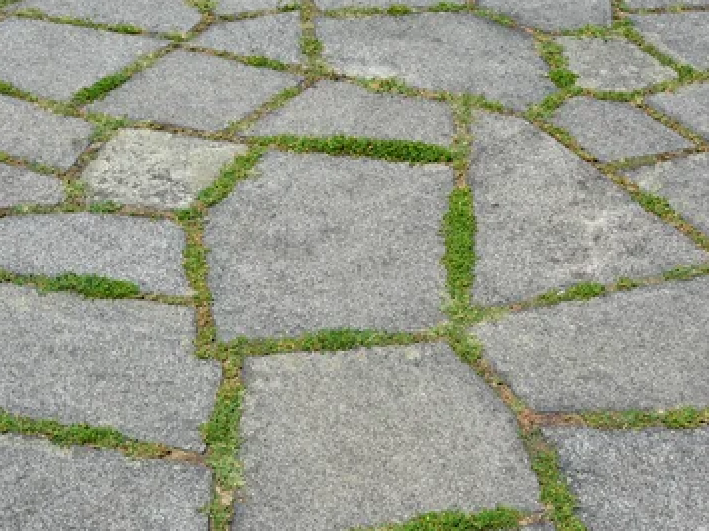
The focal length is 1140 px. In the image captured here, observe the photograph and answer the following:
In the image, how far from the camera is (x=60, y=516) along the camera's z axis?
2.02 meters

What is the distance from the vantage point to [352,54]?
358 cm

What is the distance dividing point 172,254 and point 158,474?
27.8 inches

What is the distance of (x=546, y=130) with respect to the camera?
10.7 feet

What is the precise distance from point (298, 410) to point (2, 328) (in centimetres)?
68

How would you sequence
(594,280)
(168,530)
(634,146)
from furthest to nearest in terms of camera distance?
(634,146) → (594,280) → (168,530)

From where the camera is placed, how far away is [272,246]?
273 cm

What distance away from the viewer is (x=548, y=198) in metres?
2.97

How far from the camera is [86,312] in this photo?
8.13 feet

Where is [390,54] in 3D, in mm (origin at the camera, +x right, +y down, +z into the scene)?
(111, -660, 3590)

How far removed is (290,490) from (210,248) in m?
0.79

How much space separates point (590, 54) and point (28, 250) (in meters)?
1.94

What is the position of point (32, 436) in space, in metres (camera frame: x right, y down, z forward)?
(-0.62, 0.33, 2.17)

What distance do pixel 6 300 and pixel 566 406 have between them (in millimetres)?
1228

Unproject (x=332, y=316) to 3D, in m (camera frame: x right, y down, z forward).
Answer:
(-0.05, 0.11, 2.53)

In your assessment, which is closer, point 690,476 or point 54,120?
point 690,476

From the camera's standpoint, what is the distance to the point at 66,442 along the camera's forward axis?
2.16 meters

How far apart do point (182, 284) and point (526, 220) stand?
0.89 metres

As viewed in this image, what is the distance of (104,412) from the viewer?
2.23 metres

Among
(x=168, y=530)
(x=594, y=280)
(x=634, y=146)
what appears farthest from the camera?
(x=634, y=146)

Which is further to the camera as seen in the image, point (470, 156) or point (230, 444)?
point (470, 156)

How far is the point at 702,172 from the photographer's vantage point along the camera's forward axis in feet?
10.2
